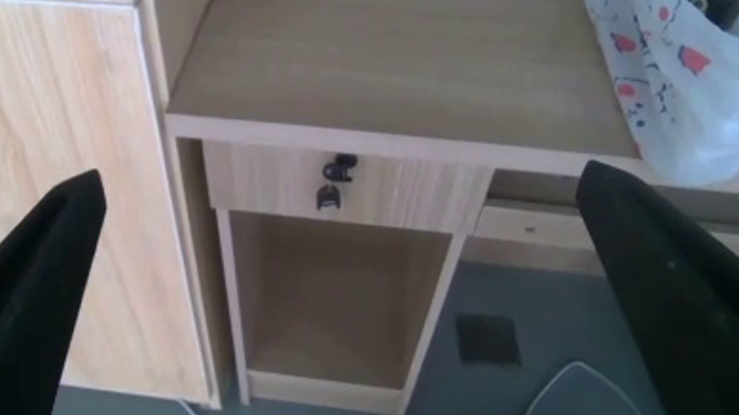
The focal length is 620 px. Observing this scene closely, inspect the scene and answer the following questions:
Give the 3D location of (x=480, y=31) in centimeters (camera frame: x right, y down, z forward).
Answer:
(10.9, -17.8, 65.6)

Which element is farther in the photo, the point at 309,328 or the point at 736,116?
the point at 309,328

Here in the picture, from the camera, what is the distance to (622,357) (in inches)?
44.52

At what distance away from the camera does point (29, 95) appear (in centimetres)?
50.6

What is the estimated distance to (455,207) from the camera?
62.0 centimetres

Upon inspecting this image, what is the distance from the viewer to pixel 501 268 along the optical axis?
1209mm

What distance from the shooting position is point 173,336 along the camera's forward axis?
0.783m

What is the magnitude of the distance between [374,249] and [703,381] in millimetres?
986

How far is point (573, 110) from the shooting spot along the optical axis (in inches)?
23.24

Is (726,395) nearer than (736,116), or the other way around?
(726,395)

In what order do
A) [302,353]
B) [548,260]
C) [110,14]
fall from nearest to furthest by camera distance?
[110,14], [302,353], [548,260]

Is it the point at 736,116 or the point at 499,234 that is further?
the point at 499,234

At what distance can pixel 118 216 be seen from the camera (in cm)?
61.8

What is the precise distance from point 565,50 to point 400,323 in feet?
1.658

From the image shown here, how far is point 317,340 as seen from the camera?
3.163 ft

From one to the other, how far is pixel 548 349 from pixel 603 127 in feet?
2.072

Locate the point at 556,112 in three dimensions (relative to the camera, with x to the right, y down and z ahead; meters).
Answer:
(0.162, -0.084, 0.586)

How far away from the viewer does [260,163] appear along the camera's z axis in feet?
1.893

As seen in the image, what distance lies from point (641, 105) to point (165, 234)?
46.2cm

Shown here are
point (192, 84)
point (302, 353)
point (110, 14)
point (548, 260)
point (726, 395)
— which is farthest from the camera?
point (548, 260)

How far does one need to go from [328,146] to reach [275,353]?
0.497 meters

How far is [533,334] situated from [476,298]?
0.111m

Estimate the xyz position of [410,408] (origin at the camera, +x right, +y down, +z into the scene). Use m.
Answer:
(0.061, 0.324, 1.022)
